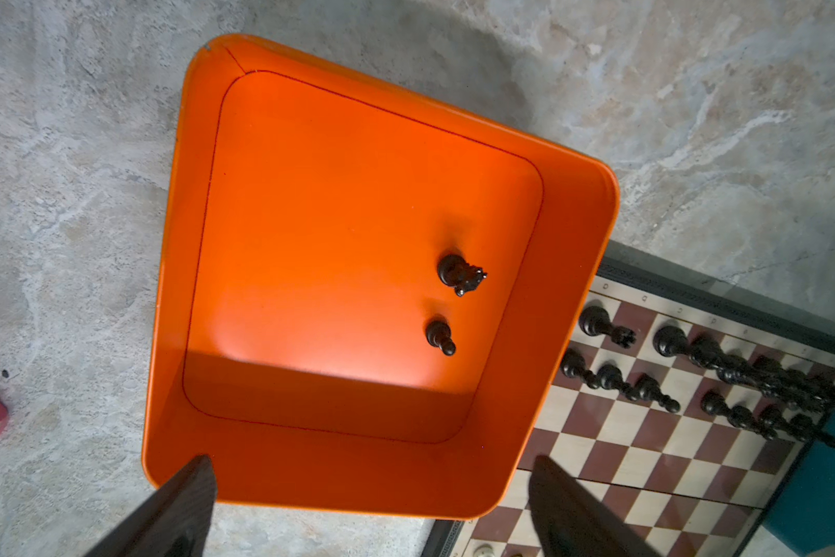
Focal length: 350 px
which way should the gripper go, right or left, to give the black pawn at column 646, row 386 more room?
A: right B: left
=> B: left
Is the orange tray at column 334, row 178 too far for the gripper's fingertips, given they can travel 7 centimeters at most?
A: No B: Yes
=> B: Yes
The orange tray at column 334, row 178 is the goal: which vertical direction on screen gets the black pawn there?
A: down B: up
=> B: up
